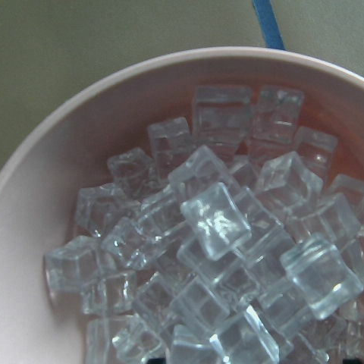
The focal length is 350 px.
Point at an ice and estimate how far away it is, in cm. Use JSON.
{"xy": [215, 220], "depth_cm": 15.7}
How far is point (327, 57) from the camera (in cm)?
21.5
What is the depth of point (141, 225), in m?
0.173
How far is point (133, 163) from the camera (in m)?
0.176
